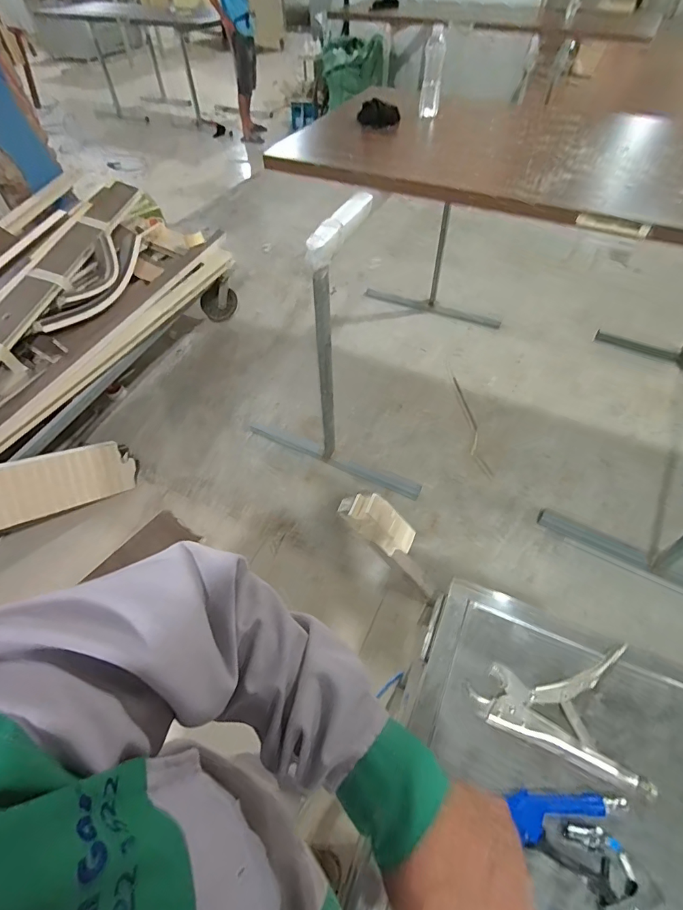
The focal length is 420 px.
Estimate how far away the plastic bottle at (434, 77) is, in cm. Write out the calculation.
Edges: (438, 23), (428, 119)
Physical size across the line of sight: about 31.3 cm
Size in the image = sqrt((438 - 428)^2 + (119 - 23)^2) = 97 px
Distance = focal length * physical size / size in the image = 420 * 31.3 / 97 = 135.5 cm
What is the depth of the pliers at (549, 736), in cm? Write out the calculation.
Edges: (468, 684), (656, 797)
Physical size across the line of sight: about 28.6 cm
Size in the image = sqrt((656 - 468)^2 + (797 - 684)^2) = 219 px
Distance = focal length * physical size / size in the image = 420 * 28.6 / 219 = 54.8 cm
